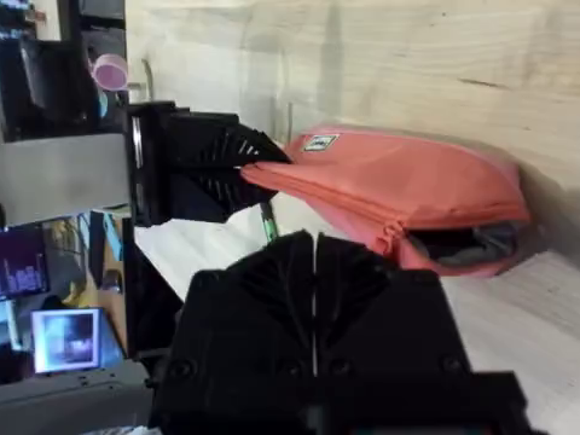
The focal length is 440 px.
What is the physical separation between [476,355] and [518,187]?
134mm

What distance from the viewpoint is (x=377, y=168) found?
27.8 cm

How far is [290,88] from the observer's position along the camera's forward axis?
1.500 feet

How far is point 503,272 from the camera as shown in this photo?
28.4cm

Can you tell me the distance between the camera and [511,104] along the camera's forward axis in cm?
26.7

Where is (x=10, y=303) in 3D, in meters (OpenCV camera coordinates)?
(-1.928, 0.597, 3.158)

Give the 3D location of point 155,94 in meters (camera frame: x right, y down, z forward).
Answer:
(-0.238, -0.219, 0.796)

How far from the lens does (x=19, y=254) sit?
1.790m

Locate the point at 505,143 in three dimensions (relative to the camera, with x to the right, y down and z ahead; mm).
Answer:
(137, -47, 274)

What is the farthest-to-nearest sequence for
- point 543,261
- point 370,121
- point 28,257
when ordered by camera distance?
point 28,257 > point 370,121 > point 543,261

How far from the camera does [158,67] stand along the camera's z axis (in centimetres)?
76.0

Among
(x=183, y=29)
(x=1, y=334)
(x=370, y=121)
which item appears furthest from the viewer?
(x=1, y=334)

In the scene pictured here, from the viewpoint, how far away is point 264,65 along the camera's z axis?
49.3cm

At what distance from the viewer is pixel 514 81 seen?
263mm

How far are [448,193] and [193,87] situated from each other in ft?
1.662

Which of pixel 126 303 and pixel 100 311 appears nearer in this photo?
pixel 126 303

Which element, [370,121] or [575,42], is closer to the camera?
[575,42]

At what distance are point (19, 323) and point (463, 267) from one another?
358.0 cm

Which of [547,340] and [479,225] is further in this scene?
[547,340]

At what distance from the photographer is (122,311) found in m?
1.872

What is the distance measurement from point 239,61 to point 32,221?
1.031 feet

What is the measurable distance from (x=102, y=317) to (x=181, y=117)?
2026mm

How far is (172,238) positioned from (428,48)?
626 millimetres
